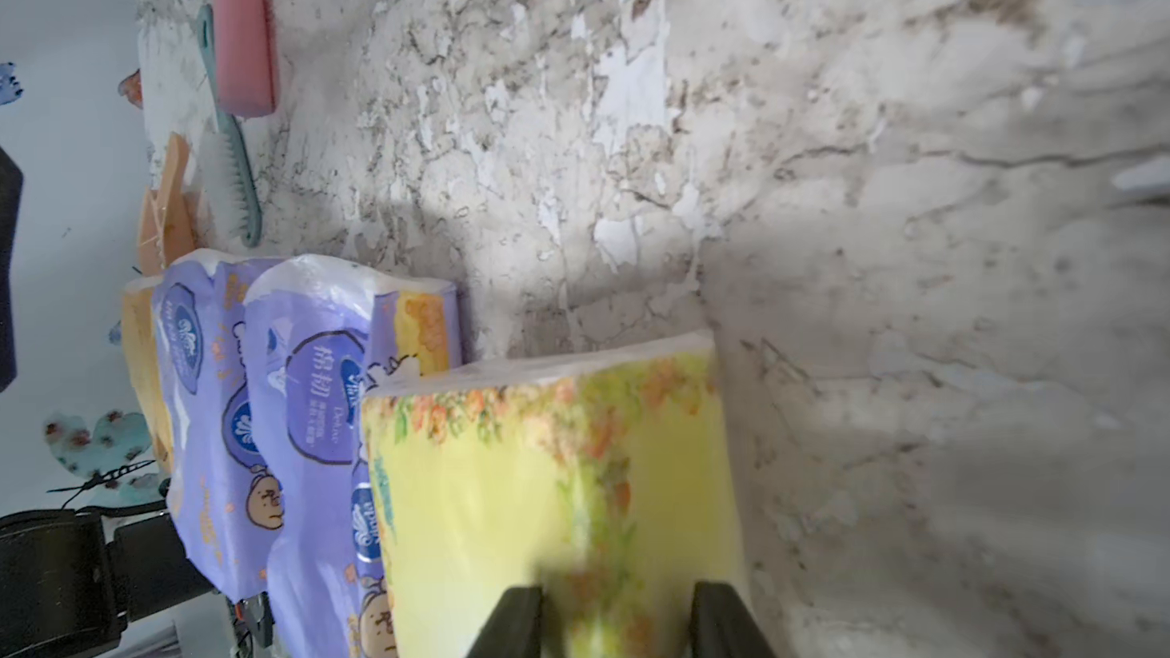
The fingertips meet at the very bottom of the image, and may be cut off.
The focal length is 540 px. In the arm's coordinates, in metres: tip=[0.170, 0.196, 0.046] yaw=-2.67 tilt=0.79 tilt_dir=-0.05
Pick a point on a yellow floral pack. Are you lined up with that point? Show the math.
Yellow floral pack: pixel (495, 504)
Spot straight below the gripper: (605, 623)
Gap right in the image: about -0.017 m
Gap up in the image: about 0.019 m
Image right, in the arm's axes = (cos(yaw), sin(yaw)) = (cos(-2.67), sin(-2.67)) = (-0.891, -0.454)
Image up, in the arm's axes = (-sin(yaw), cos(yaw)) = (0.454, -0.891)
Move = gap right * image right + gap up * image up = -0.017 * (-0.891, -0.454) + 0.019 * (0.454, -0.891) = (0.024, -0.009) m
Target = tip + move = (0.170, 0.196) + (0.024, -0.009) = (0.194, 0.187) m
Length of the move = sqrt(0.024^2 + (-0.009)^2) = 0.026 m
Lined up (within 0.02 m)? 0.026 >= 0.02, so no
